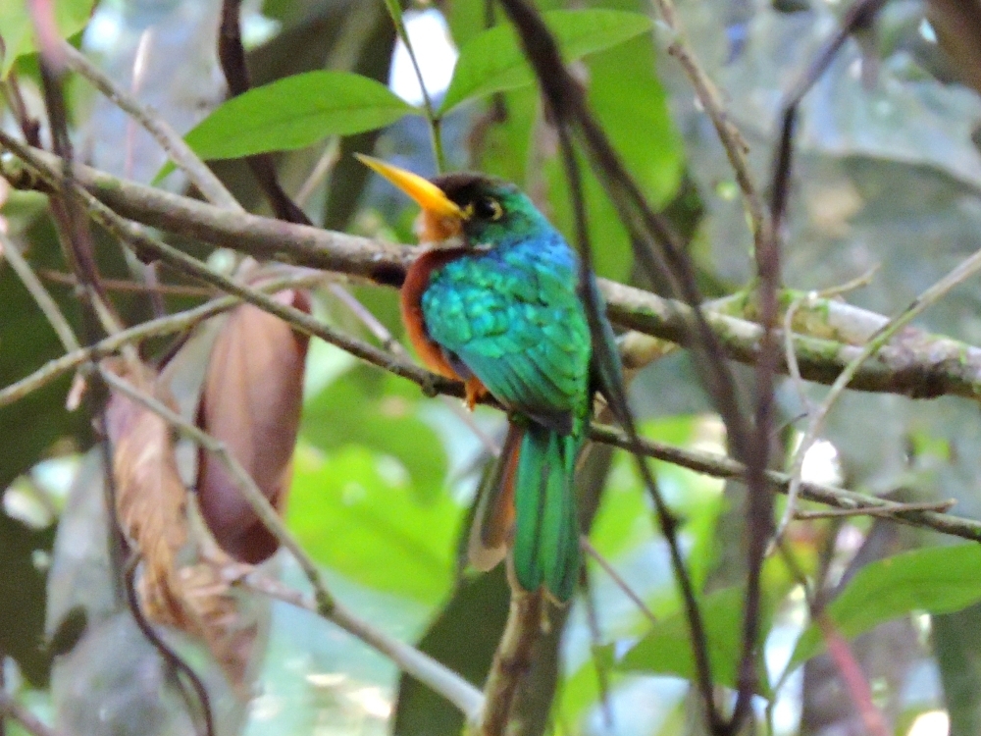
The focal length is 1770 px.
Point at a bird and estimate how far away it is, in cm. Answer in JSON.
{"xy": [507, 354], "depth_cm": 63.7}
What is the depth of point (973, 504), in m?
0.667
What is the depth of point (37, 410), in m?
0.750
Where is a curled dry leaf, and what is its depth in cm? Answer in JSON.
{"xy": [172, 531], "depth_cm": 60.6}
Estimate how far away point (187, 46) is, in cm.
75.6
